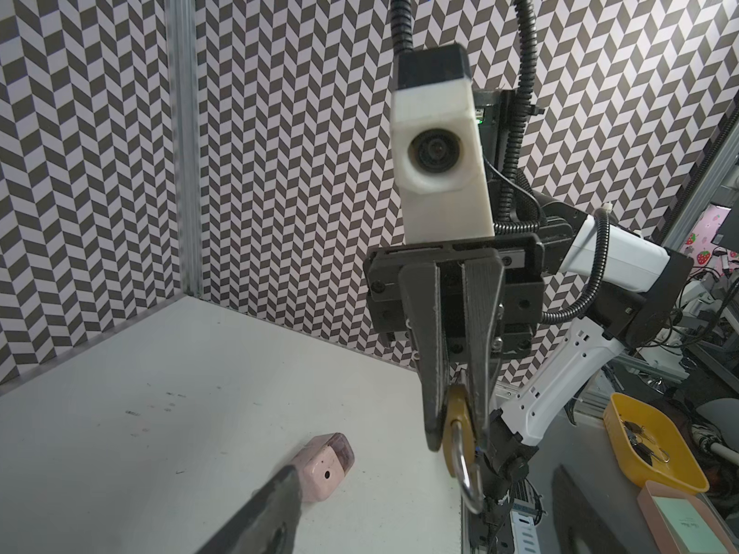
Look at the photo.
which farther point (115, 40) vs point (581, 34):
Point (115, 40).
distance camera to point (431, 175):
128 mm.
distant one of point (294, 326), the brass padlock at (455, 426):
Point (294, 326).
